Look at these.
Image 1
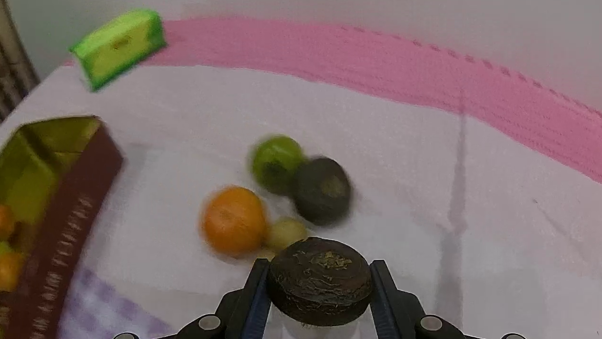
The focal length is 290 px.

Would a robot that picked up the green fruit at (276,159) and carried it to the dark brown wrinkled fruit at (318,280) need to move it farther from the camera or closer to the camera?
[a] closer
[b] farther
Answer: a
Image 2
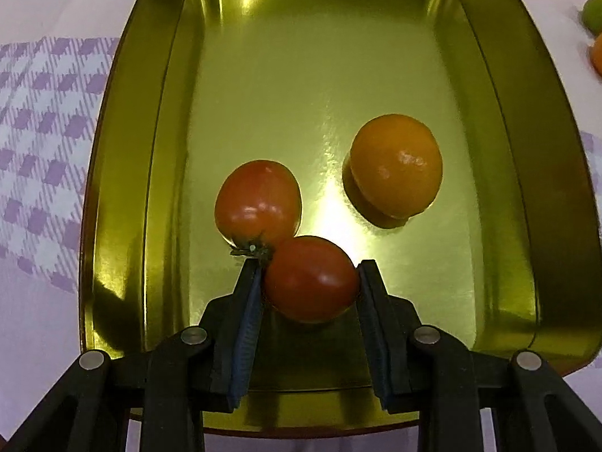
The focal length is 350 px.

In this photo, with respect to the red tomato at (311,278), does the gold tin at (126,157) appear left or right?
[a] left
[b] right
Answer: a
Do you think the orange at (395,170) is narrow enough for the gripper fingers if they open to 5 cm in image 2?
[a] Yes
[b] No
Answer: a
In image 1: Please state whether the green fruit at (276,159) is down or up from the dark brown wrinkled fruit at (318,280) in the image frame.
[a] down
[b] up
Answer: b
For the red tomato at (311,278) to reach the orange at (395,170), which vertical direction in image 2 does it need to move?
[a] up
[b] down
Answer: a
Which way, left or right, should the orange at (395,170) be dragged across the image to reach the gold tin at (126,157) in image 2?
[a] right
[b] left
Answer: b
